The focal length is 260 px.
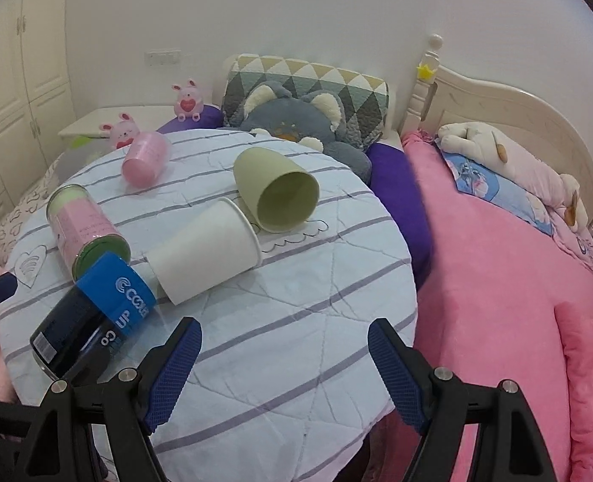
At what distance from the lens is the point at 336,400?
0.174 metres

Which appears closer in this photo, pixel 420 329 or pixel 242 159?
pixel 242 159

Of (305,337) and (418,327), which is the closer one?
(305,337)

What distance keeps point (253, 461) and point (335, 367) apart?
0.328 feet

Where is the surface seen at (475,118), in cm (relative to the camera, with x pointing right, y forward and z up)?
(81.8, 89.5, 56.8)

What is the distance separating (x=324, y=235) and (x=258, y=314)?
0.126m

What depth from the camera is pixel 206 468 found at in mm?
121

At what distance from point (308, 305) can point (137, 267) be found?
0.176 m

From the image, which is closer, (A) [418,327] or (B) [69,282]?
(B) [69,282]

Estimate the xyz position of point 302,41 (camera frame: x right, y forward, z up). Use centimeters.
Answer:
(3.6, 89.1, 85.7)

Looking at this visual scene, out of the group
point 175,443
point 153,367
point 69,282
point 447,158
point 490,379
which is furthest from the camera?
point 447,158

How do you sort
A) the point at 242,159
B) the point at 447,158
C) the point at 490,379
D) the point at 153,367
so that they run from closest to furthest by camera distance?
the point at 153,367 → the point at 242,159 → the point at 490,379 → the point at 447,158

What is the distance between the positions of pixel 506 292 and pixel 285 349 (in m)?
0.606

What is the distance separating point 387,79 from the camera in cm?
93.5

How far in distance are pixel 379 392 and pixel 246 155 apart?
0.290 metres

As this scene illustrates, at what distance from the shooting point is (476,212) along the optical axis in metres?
0.692

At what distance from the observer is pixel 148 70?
105.4 cm

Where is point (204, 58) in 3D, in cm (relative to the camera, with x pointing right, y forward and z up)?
(-43.1, 99.5, 90.1)

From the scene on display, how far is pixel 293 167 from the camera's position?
0.853 ft

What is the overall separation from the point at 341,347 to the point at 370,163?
2.355 ft

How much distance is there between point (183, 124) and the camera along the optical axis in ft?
2.607

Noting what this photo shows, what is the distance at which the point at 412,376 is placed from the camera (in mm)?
71

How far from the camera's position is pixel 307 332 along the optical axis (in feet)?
0.704
